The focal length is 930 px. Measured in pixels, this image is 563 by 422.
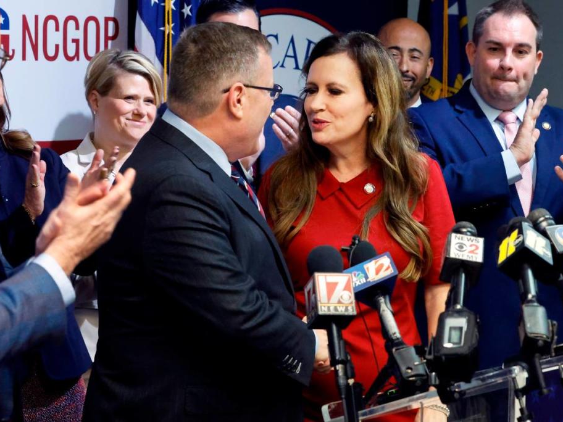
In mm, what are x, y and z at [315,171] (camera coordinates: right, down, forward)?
(114, -131, 3109)

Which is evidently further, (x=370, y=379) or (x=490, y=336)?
(x=490, y=336)

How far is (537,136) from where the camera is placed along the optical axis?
3521 millimetres

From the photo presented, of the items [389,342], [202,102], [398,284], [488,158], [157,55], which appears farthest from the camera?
[157,55]

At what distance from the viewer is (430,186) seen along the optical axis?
3.03 m

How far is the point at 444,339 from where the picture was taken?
1.95m

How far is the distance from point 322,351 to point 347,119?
34.6 inches

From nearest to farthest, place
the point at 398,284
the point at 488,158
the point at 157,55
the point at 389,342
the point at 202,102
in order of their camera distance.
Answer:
the point at 389,342 < the point at 202,102 < the point at 398,284 < the point at 488,158 < the point at 157,55

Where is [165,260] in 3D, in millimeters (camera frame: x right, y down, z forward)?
(-277, 119, 2231)

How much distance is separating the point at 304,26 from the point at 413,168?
2506 millimetres

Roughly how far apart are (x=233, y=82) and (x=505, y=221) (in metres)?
1.47

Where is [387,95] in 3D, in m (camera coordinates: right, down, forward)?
(0.35, -0.38, 3.07)

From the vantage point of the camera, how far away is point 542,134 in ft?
12.1

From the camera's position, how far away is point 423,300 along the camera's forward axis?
135 inches

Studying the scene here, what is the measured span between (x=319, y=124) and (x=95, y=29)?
1.82 metres

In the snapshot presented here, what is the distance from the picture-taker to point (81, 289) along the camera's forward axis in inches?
147

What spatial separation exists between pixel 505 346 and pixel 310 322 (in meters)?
1.70

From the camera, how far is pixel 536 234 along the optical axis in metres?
2.09

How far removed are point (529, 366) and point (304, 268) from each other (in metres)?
0.98

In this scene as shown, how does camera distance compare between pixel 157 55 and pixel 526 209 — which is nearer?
pixel 526 209

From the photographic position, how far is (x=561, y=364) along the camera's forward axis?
2189mm

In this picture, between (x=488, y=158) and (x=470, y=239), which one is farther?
(x=488, y=158)

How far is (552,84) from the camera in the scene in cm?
619
